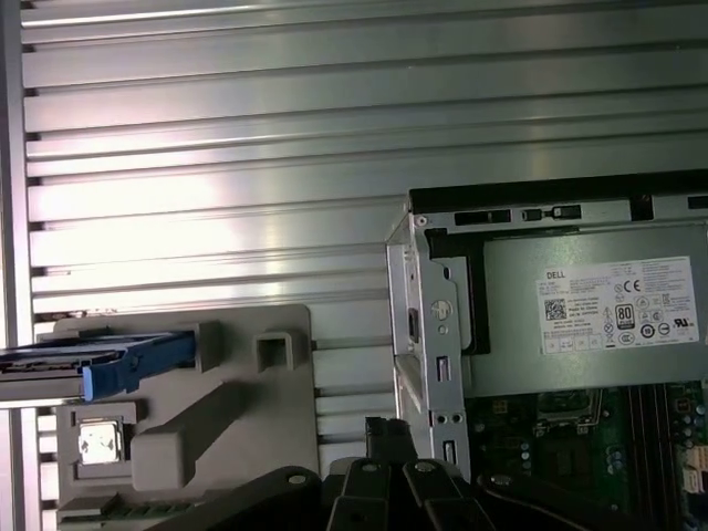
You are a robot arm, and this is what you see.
[INFO] range the point at (645, 304) to the grey plastic holder at (277, 426): 28.1 cm.
[INFO] estimated depth of the grey plastic holder at (277, 426): 36.5 cm.
[INFO] distance camera to the point at (560, 106): 37.8 cm.
[INFO] nearer item, the point at (645, 304) vs the point at (346, 69): The point at (645, 304).
[INFO] the point at (520, 368) z-depth: 21.3 cm.
[INFO] range to the point at (414, 226): 20.7 cm.
